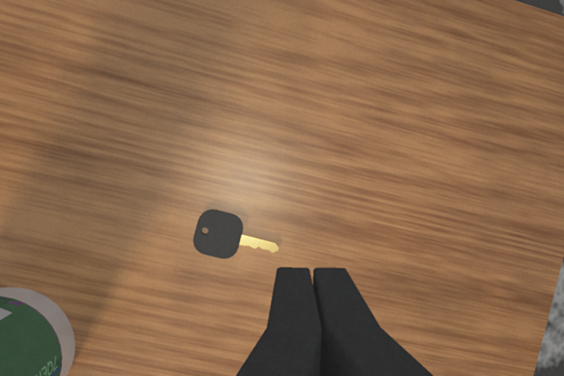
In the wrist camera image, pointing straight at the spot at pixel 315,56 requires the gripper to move up.
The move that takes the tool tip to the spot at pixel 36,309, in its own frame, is 13.7 cm left, 4.8 cm down and 8.1 cm forward.
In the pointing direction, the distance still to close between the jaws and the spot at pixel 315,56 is 13.3 cm.
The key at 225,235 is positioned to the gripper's left.
